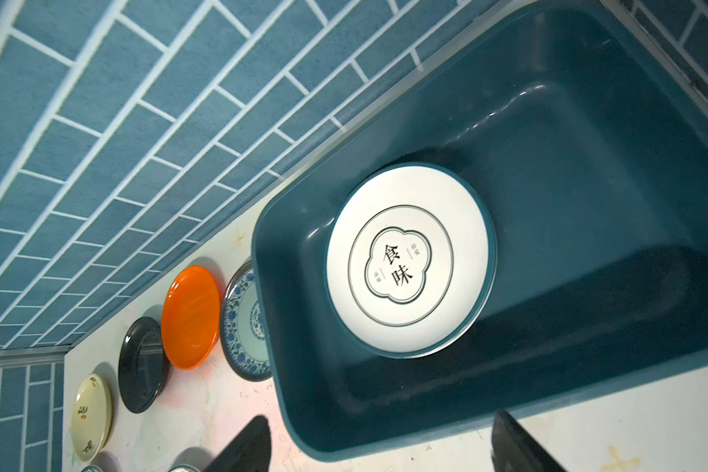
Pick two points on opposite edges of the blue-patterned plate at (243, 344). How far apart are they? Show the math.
Physical size ≈ 13.8 cm
Edges: (233, 277), (249, 380)
Size in the image = sqrt((249 - 233)^2 + (380 - 277)^2) = 104 px
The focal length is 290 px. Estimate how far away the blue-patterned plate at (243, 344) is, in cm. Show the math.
Depth = focal length * physical size / size in the image = 290 * 13.8 / 104 = 38.5 cm
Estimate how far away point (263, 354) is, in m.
0.38
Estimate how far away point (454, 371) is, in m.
0.27
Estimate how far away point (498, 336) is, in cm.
25.5
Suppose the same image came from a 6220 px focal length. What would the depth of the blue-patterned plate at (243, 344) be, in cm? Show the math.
Depth = focal length * physical size / size in the image = 6220 * 13.8 / 104 = 825.3 cm
